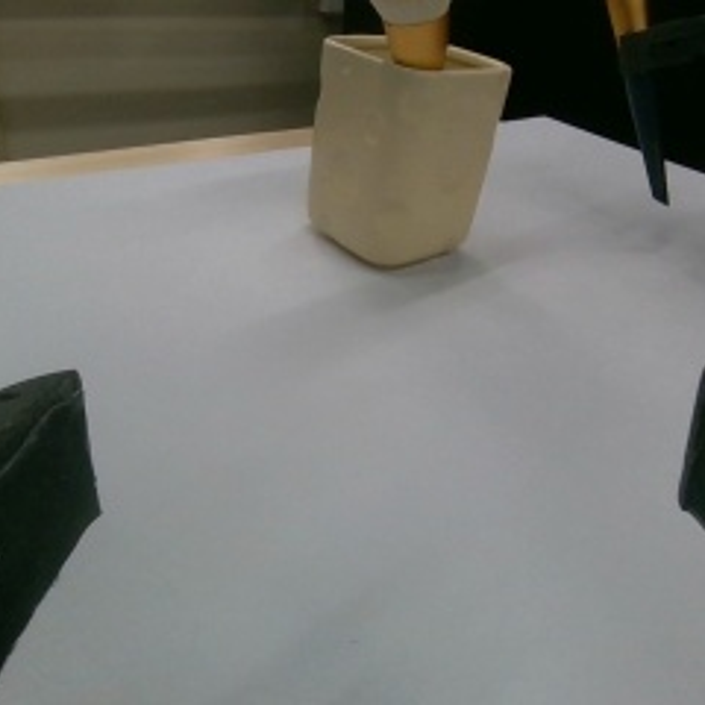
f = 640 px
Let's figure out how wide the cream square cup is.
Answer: 0.098 m
